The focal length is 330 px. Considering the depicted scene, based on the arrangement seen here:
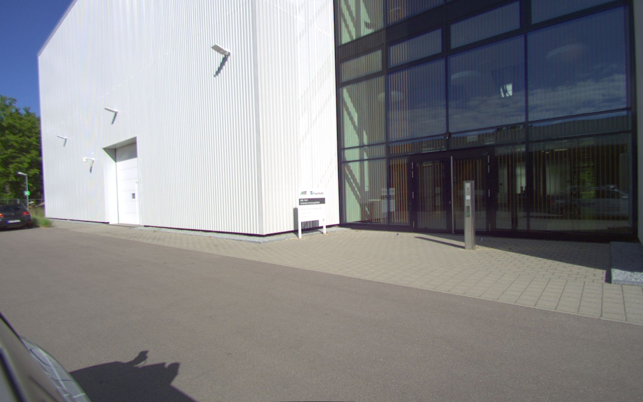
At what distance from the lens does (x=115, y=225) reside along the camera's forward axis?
1931 centimetres

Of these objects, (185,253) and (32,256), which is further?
(32,256)

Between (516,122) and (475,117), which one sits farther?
(475,117)

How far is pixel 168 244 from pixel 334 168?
20.8ft

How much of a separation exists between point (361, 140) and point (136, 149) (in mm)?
12210

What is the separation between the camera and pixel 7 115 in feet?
135

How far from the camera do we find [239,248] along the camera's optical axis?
28.6 feet

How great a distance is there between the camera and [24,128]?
41.9 metres

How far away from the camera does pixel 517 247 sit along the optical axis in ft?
24.6

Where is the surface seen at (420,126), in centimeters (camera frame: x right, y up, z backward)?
(334, 229, -1076)

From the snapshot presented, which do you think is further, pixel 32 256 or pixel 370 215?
pixel 370 215

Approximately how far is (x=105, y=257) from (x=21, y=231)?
1435 centimetres

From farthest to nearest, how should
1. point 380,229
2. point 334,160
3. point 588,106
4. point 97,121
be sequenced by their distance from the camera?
point 97,121 > point 334,160 > point 380,229 > point 588,106

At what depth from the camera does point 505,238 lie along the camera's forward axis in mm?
8922

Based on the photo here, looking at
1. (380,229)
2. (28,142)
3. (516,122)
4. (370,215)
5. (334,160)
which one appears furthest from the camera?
(28,142)

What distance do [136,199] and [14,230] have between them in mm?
8290

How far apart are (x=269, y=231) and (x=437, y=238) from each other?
16.2 feet

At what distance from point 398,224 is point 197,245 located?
7976 millimetres

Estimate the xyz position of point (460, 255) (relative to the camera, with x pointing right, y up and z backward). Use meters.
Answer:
(2.94, -1.10, -6.81)

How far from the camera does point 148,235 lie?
1276 centimetres

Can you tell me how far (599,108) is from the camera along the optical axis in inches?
309

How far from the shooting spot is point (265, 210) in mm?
10196

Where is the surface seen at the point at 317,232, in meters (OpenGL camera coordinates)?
(0.03, -1.10, -11.44)
